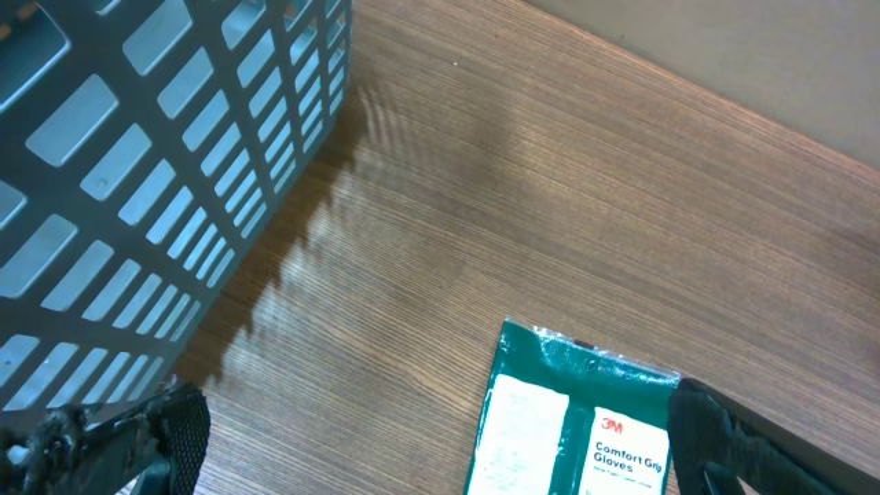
> whats the distance gripper tips -> the package
About 24.4 centimeters straight-line.
> How far does the grey basket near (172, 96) sit to either side of the jaws?
It comes to 9.5 centimeters left.
> Is the grey basket still farther away than 4.4 centimeters along the line the tool tip is pointing? Yes or no?
Yes
> How far vertically does the grey basket sit from the gripper's forward line, in the gripper's own frame?
Target offset 5.1 centimeters up.
